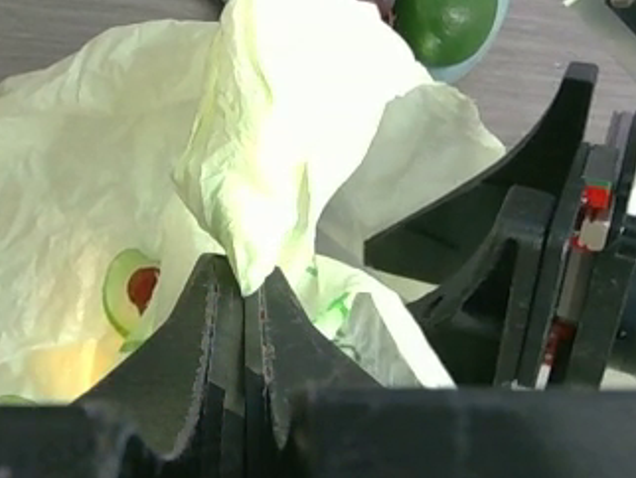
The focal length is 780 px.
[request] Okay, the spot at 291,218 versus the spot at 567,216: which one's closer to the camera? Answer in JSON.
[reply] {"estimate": "spot at 291,218"}
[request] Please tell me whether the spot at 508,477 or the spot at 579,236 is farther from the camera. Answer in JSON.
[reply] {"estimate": "spot at 579,236"}
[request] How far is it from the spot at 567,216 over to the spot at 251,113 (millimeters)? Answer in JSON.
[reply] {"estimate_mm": 106}
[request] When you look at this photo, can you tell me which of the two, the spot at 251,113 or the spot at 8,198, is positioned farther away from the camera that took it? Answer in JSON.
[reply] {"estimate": "spot at 8,198"}
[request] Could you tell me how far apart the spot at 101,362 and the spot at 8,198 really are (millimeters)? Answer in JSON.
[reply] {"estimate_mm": 71}
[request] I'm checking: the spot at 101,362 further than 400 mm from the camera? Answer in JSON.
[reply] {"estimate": false}
